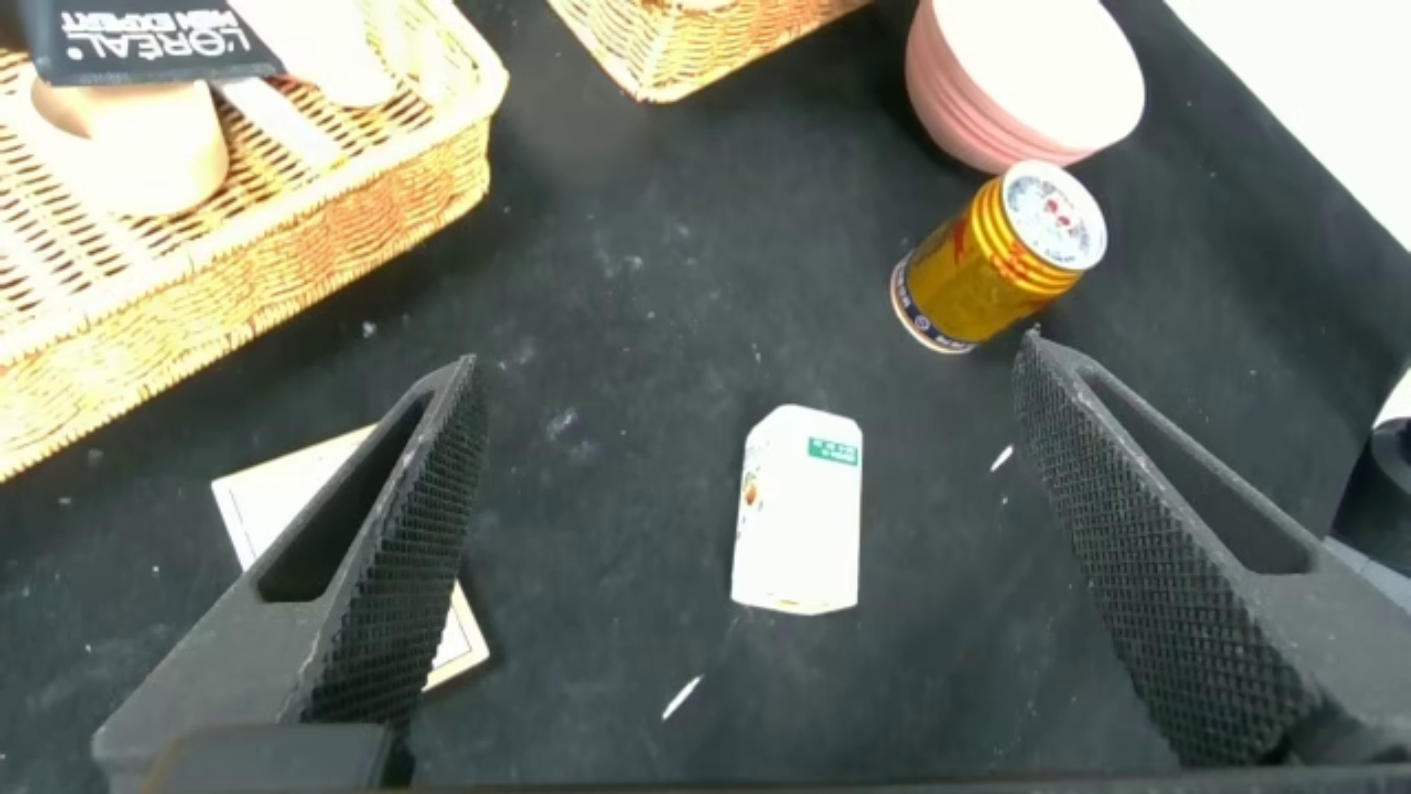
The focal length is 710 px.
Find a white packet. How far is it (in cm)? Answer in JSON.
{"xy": [799, 537], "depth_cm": 28.3}
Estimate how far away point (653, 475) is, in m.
0.316
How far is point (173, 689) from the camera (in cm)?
6.4
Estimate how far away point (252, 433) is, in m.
0.270
